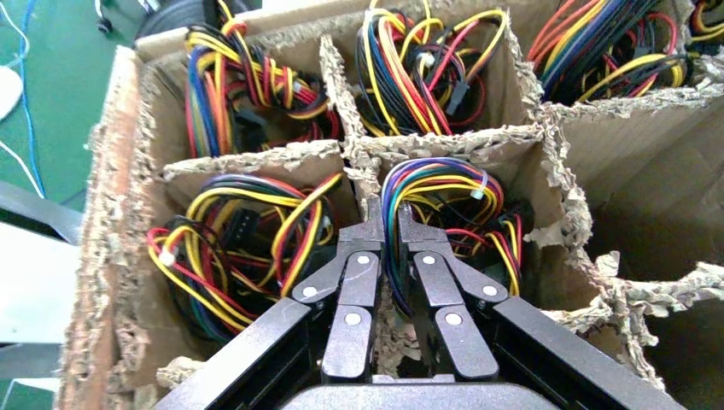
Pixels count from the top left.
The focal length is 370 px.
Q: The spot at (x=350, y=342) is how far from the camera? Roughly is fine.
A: 83mm.
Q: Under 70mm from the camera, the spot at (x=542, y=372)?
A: No.
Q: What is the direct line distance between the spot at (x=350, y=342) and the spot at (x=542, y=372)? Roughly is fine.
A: 45mm.
